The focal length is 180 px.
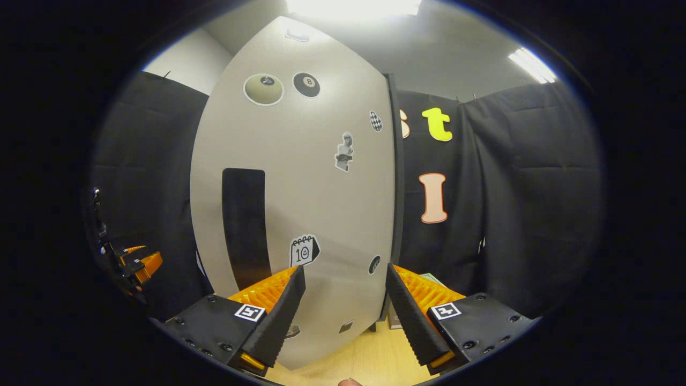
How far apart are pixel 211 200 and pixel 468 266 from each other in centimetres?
117.0

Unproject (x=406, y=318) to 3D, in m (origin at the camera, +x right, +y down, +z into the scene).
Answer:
(0.040, 0.088, 0.078)

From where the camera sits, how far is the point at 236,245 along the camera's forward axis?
0.381ft

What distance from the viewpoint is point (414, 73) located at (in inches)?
34.99

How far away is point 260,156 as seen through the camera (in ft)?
0.44

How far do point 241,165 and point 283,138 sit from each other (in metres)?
0.05

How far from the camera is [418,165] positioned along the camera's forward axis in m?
0.84

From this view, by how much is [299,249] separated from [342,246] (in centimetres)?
7.4

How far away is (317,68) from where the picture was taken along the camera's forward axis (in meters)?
0.17

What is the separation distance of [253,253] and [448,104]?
1322mm

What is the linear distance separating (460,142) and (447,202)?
0.44 metres

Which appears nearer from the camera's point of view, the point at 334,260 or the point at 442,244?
the point at 334,260

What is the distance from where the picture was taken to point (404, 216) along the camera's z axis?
82.3 cm

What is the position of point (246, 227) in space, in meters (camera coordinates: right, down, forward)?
(-0.082, 0.029, 0.125)

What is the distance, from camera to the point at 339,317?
23.5cm

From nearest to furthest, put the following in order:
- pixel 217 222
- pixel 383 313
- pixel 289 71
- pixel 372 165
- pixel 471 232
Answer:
pixel 217 222, pixel 289 71, pixel 372 165, pixel 383 313, pixel 471 232

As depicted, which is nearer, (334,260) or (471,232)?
(334,260)

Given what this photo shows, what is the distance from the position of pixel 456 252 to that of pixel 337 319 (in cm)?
88.4

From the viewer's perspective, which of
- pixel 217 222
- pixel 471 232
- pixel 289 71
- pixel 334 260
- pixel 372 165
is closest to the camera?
pixel 217 222

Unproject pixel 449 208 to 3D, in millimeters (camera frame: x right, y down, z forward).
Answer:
(580, 72, 821)

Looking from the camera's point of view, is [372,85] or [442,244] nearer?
[372,85]

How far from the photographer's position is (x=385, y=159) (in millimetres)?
319

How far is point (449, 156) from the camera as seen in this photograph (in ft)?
2.74
